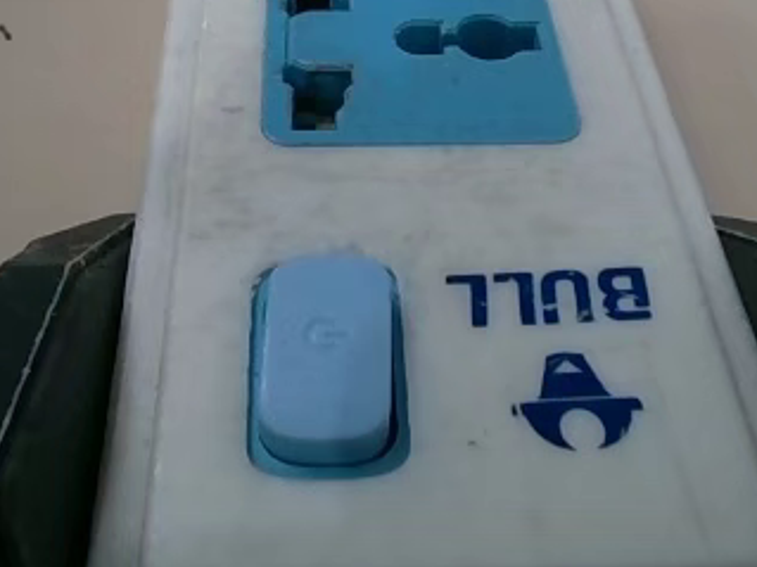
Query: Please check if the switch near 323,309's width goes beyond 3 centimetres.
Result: No.
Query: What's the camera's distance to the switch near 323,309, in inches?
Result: 2.9 inches.
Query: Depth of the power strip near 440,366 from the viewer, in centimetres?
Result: 7.2 centimetres.
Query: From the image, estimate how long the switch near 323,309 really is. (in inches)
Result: 0.6 inches.
